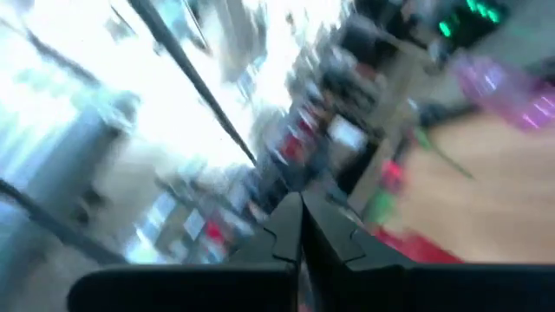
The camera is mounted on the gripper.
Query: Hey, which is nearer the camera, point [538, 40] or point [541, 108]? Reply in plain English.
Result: Point [541, 108] is closer.
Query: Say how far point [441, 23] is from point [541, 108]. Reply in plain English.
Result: 11.1 feet
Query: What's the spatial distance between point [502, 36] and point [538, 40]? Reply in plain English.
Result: That's roughly 2.1 feet.
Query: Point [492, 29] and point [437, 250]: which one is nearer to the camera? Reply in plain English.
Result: That's point [437, 250].
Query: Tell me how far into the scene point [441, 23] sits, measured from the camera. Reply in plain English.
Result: It's 10.1 feet away.
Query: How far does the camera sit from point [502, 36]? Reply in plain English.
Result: That's 8.4 feet.
